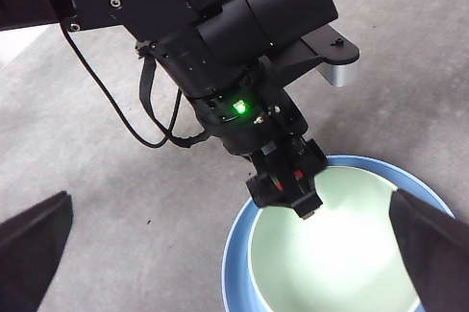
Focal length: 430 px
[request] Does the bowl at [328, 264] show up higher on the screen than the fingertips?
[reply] No.
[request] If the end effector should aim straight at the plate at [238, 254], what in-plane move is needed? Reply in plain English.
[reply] Go 0.007 m right and 0.201 m down.
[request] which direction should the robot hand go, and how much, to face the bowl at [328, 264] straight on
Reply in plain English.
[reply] 0.081 m right and 0.189 m down, then it's aligned.
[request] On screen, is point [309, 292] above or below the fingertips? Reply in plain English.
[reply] Point [309, 292] appears below the fingertips in the 2D image.
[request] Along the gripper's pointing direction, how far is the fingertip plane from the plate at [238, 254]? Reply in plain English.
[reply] Still 0.212 m.
